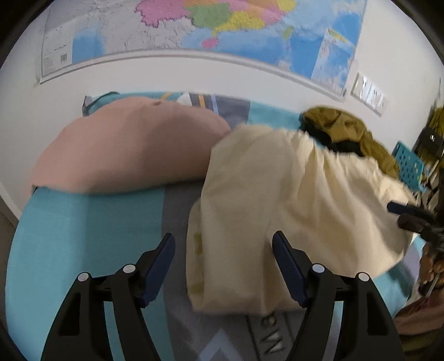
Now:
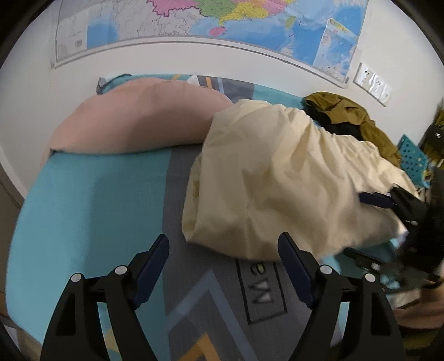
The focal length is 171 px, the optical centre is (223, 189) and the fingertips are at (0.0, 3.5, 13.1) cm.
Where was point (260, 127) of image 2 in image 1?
[264, 158]
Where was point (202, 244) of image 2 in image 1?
[211, 310]
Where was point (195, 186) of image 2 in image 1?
[197, 241]
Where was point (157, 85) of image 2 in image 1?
[147, 108]
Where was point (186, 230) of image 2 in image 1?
[192, 294]
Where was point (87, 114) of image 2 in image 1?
[73, 140]
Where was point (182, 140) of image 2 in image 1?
[176, 177]
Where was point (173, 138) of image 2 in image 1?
[166, 173]
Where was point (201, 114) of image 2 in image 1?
[196, 142]
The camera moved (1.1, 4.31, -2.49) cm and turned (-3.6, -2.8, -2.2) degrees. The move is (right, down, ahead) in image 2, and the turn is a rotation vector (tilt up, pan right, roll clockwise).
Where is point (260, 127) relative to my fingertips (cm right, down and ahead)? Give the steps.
Match in image 1: (264, 158)
Lens distortion: too large to triangulate
Depth by eye ≈ 18.7 cm
Right of the camera ≈ 4.4 cm
Down from the camera ≈ -7.2 cm
Offset = (right, down, depth) - fingertips = (4.4, -7.2, 18.7) - (0.0, 3.5, 13.1) = (4.4, -10.7, 5.6) cm
Would the fingertips close on that exact spot? no
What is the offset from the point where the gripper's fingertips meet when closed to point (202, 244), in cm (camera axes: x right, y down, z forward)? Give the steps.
Match in image 1: (211, 310)
Lens distortion: too large to triangulate
Depth by eye ≈ 14.0 cm
Right of the camera ≈ -1.8 cm
Down from the camera ≈ 4.7 cm
Offset = (right, down, depth) - fingertips = (-1.8, 4.7, 14.0) - (0.0, 3.5, 13.1) = (-1.8, 1.2, 0.9) cm
Would the fingertips close on that exact spot? maybe
